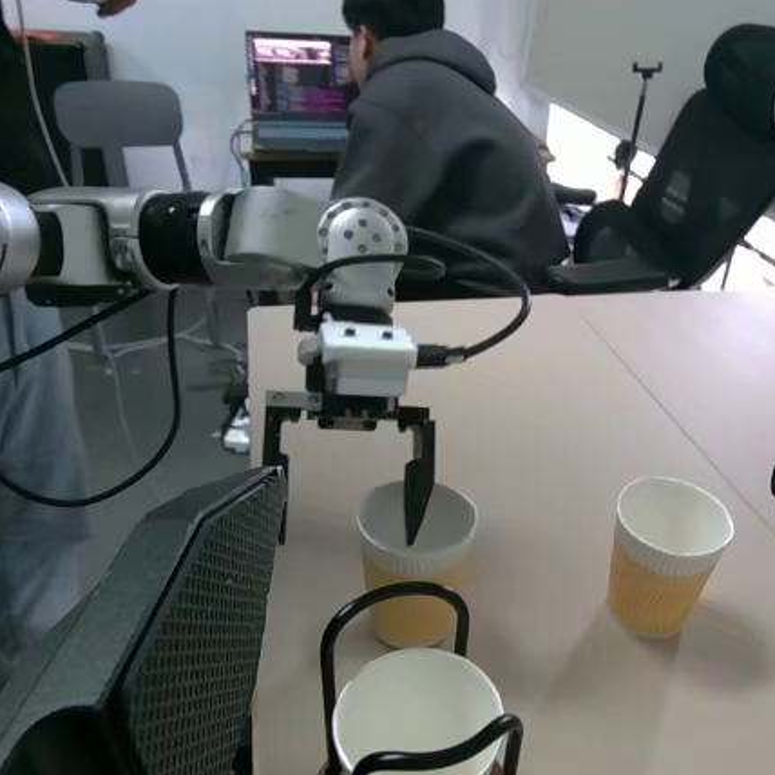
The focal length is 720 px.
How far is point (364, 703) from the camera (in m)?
0.310
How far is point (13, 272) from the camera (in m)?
0.390
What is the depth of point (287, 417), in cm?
41.8
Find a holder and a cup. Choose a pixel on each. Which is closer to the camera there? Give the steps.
Holder: at (507, 727), depth ≈ 27.2 cm
Cup: at (672, 527), depth ≈ 47.0 cm
Compare the depths: 27.2 < 47.0
Closer: holder
